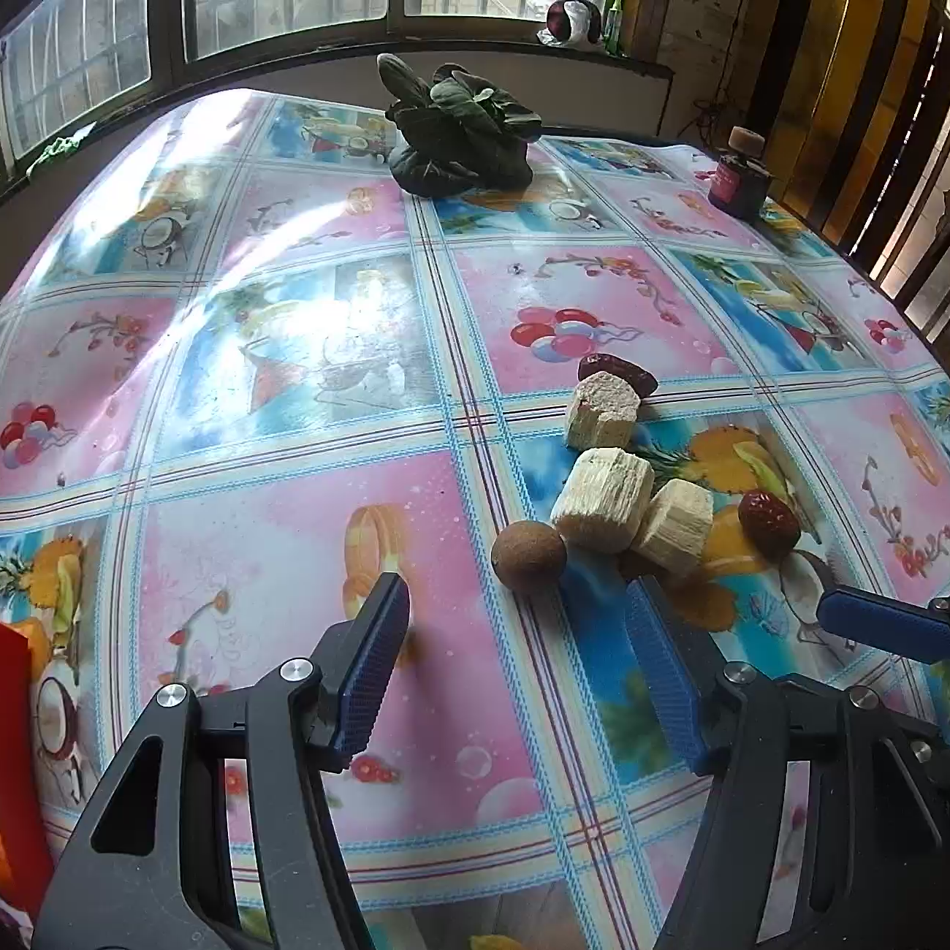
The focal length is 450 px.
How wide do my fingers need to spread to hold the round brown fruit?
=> 2.2 cm, roughly.
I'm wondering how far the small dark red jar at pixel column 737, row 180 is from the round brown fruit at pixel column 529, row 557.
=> It's about 42.1 cm.
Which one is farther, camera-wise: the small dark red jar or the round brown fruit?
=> The small dark red jar lies farther out.
